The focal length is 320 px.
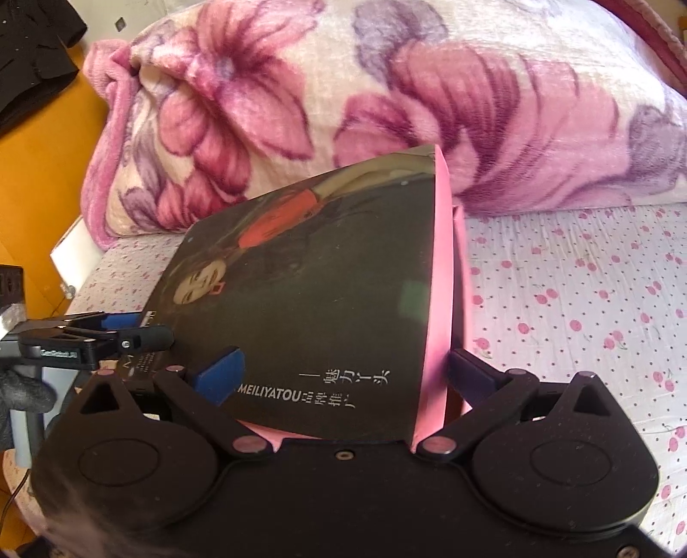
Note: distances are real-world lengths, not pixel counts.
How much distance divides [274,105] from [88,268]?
793 mm

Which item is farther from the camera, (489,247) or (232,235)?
(489,247)

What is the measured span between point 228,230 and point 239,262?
5.2cm

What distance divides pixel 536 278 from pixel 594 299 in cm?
7.2

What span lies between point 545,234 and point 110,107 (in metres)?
0.889

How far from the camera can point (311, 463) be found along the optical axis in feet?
0.173

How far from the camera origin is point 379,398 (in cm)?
10.9

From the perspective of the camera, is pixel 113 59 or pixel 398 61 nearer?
pixel 398 61

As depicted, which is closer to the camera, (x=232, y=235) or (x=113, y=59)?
(x=232, y=235)

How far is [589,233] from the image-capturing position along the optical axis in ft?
1.032

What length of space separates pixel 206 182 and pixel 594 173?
0.564 metres

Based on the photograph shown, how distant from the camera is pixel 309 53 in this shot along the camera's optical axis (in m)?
0.330

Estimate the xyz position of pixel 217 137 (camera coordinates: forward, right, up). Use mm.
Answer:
(429, -196, 215)

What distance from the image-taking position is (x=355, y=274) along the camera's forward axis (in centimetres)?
14.6

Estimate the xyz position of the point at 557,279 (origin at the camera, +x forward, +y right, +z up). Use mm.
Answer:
(292, 230, -1)

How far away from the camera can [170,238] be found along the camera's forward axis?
0.643 meters

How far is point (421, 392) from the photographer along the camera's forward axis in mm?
104

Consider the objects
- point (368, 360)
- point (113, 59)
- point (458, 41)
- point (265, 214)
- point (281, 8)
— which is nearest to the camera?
point (368, 360)

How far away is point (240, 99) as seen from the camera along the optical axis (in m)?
0.374

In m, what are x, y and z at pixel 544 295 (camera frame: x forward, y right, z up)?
(0.285, 0.207, -0.018)

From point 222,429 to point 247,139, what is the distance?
0.408 meters

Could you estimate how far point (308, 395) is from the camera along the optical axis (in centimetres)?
12.2

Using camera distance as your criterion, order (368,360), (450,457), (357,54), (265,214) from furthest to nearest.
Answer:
(357,54)
(265,214)
(368,360)
(450,457)
